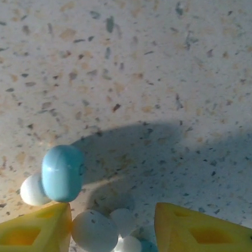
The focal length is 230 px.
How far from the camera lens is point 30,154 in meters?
0.082

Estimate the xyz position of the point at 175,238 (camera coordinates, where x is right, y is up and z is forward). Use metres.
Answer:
(0.015, -0.033, 0.066)

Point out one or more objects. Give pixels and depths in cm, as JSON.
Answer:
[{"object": "table", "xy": [166, 77], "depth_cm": 8.9}]

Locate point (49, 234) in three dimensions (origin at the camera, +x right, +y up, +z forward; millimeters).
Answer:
(-23, -32, 63)

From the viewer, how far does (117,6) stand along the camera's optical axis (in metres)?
0.077

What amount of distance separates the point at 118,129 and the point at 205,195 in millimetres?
59

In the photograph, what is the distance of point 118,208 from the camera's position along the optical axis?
10.1 cm

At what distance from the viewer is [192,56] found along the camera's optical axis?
9.0 centimetres

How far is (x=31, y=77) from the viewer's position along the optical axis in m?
0.075

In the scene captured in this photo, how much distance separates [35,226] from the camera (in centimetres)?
6.8

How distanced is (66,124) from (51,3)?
1.60 inches

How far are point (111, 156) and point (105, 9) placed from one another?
0.178 ft

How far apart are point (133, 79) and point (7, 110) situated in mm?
47

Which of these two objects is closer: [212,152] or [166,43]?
[166,43]

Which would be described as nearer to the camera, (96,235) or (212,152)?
(96,235)

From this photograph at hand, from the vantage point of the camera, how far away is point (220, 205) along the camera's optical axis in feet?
0.389

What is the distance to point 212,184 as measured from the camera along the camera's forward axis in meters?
0.113
